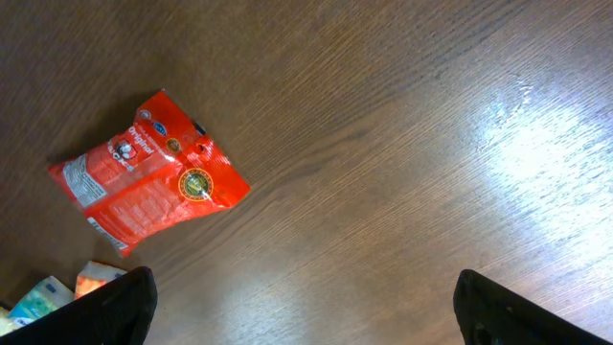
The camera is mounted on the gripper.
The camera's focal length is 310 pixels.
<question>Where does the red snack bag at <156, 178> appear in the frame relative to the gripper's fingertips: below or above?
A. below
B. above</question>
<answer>B.</answer>
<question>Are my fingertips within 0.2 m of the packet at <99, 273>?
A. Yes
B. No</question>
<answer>B.</answer>
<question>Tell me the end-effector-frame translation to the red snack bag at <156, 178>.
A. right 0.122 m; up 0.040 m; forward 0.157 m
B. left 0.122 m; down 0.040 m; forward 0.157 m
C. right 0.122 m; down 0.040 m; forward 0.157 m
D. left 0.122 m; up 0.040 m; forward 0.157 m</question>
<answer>B.</answer>
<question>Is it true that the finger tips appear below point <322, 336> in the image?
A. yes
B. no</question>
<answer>B.</answer>
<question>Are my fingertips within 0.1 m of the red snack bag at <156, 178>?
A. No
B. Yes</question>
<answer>A.</answer>
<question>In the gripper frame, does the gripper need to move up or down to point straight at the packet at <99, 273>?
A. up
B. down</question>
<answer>B.</answer>
